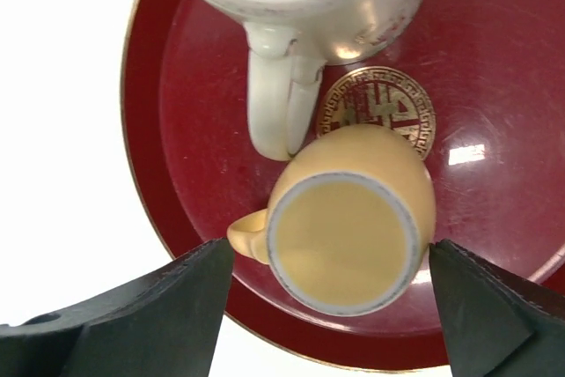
Which way along the image's horizontal axis does the red tray at (545,65) need to go to meet the cream mug at (343,228)? Reply with left or right.
Left
If someone slid the cream mug at (343,228) over to the red tray at (545,65), would it travel up or down in the frame?
Up
Against the cream mug at (343,228), is the red tray at (545,65) nearer to or farther from the camera? Reply closer or farther.
Farther
